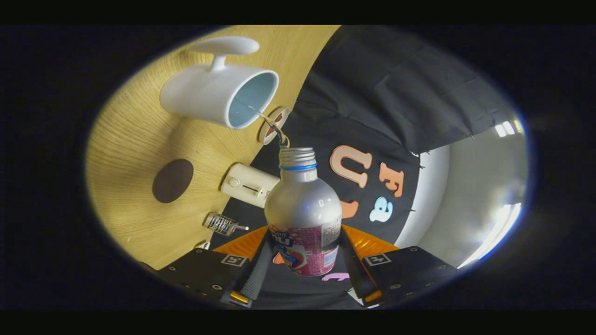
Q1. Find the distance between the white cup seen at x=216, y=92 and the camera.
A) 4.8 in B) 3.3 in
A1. B

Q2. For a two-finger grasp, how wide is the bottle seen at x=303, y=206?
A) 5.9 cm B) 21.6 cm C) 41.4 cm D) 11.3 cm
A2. A

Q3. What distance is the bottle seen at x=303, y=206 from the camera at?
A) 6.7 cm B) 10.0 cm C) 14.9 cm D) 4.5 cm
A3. B

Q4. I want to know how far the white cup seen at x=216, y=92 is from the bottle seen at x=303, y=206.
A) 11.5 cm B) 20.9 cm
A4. A

